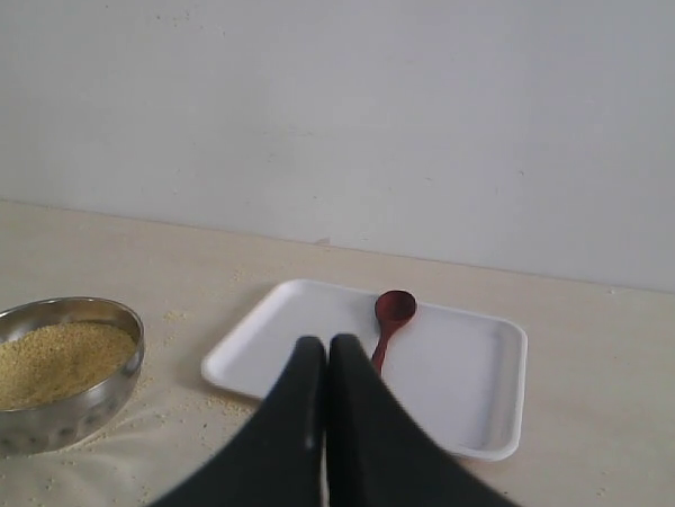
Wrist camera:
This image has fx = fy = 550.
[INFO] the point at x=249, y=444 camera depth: 7.7 cm
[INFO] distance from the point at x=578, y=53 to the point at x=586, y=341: 28.6 cm
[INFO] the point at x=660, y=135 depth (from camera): 56.9 cm
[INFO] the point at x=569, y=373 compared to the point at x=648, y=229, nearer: The point at x=569, y=373
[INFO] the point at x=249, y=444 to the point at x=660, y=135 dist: 61.7 cm
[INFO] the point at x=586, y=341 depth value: 55.4 cm
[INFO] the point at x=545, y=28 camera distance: 55.3 cm
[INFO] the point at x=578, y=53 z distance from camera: 55.5 cm
